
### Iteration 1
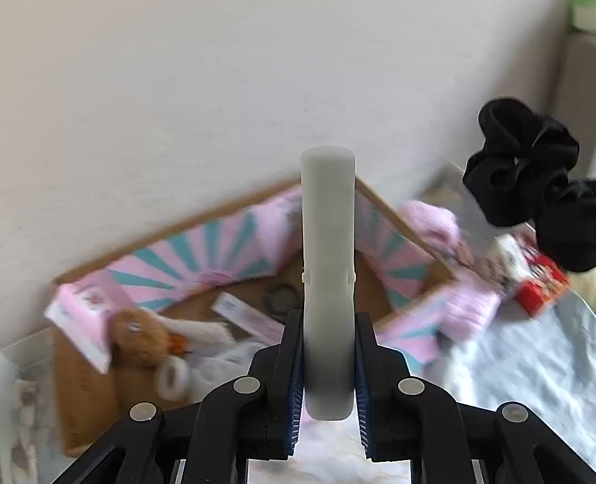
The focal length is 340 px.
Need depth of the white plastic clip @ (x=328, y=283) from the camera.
9.9 cm.
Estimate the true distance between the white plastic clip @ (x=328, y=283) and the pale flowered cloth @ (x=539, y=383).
29.3 cm.
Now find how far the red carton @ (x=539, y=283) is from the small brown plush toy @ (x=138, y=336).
41.2 cm.
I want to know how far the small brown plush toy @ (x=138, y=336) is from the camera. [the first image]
29.9 cm.

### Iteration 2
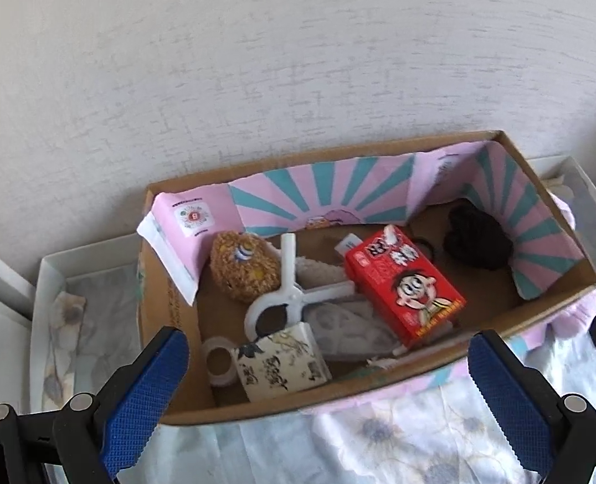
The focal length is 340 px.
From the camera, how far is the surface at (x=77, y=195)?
27.3 cm.
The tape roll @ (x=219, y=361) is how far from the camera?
28.1 cm.
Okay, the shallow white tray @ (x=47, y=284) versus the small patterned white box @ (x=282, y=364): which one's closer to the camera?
The small patterned white box.
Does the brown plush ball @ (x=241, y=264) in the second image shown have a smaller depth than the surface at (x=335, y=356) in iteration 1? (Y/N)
N.
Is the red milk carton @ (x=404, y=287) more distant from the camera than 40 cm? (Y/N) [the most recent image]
N.
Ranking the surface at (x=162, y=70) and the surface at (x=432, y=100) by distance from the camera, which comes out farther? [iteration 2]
The surface at (x=432, y=100).
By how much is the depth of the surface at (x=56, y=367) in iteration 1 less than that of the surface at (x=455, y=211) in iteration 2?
9.8 cm.
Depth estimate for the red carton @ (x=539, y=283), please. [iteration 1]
29.1 cm.
